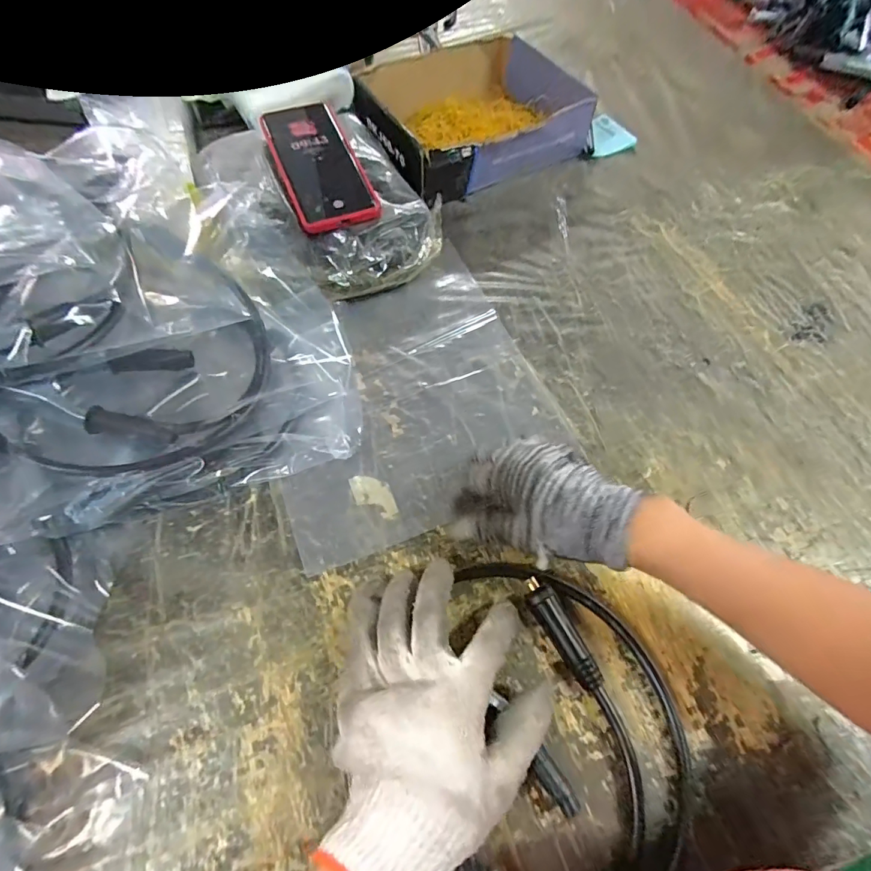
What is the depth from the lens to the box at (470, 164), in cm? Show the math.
Opposite edges: (392, 162), (591, 89)
Actual span across the view ~ 27.3 cm
Apparent span = sqrt((591 - 392)**2 + (162 - 89)**2) = 212 px
Focal length ~ 450 px
Distance from the camera = focal length * actual span / apparent span = 450 * 27.3 / 212 = 57.9 cm
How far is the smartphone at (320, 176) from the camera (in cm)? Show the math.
Opposite edges: (290, 108), (346, 227)
Actual span across the view ~ 13.4 cm
Apparent span = sqrt((346 - 290)**2 + (227 - 108)**2) = 132 px
Distance from the camera = focal length * actual span / apparent span = 450 * 13.4 / 132 = 45.7 cm
